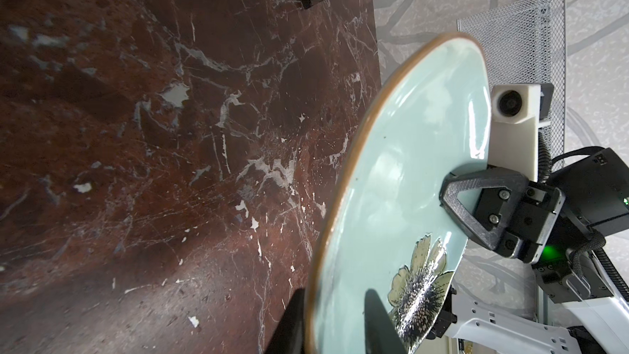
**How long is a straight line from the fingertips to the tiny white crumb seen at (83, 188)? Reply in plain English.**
The tiny white crumb seen at (83, 188) sits 5.9 inches from the gripper's fingertips.

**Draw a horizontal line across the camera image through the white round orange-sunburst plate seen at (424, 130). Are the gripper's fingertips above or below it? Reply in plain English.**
In the camera image, the gripper's fingertips are below the white round orange-sunburst plate seen at (424, 130).

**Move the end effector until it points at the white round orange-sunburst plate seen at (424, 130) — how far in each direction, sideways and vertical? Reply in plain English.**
In the plane normal to the approach direction, the tool must move to align with the white round orange-sunburst plate by 1.8 inches to the right and 1.8 inches up.

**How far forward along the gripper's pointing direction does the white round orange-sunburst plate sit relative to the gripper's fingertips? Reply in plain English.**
In the gripper's forward direction, the gap from the tips to the white round orange-sunburst plate measures 2.5 inches.

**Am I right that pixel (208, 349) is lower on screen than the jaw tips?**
Yes.

